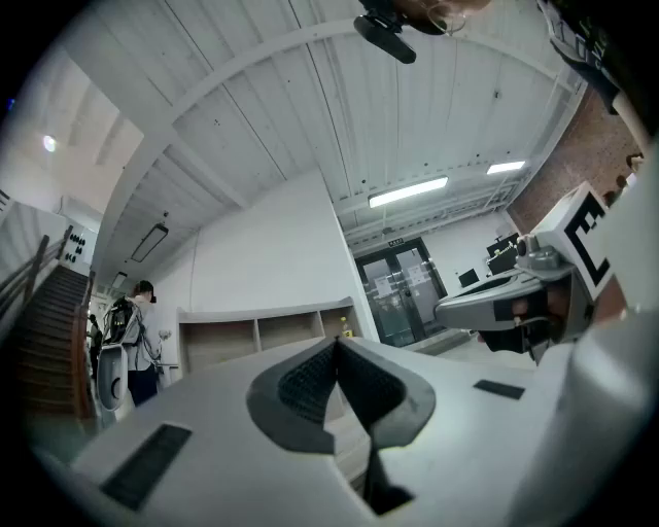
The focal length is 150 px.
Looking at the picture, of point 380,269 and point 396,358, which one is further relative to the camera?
point 380,269

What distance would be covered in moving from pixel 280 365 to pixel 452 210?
448.2 cm

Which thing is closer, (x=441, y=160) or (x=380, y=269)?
(x=441, y=160)

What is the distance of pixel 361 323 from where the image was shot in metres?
0.91

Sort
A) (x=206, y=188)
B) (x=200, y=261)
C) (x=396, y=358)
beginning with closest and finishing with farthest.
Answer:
1. (x=396, y=358)
2. (x=206, y=188)
3. (x=200, y=261)

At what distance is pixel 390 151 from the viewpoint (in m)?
1.64

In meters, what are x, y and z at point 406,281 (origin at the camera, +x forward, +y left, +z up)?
(3.603, -1.858, -0.484)

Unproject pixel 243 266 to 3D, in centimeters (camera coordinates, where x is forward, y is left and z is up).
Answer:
(140.0, 84.8, -4.0)

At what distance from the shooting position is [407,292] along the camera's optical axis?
3.52 m

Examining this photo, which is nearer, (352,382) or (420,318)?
(352,382)

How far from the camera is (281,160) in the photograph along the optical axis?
4.828 feet

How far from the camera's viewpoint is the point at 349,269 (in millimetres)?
1135

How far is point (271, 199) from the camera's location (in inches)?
64.35

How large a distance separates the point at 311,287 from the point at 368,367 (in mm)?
1098

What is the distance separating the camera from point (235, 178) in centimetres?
147.1

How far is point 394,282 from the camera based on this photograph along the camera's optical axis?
364.3cm

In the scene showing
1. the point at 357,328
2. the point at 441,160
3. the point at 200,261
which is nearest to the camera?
the point at 357,328

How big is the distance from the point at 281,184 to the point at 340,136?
2.796 ft

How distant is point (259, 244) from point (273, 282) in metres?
0.44

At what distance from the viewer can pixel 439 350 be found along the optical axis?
9.182ft

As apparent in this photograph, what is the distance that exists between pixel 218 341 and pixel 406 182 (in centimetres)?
284.9

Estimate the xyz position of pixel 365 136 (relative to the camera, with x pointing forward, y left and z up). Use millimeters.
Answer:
(1411, -374, 1376)

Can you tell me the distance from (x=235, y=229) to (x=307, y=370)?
195.5 centimetres
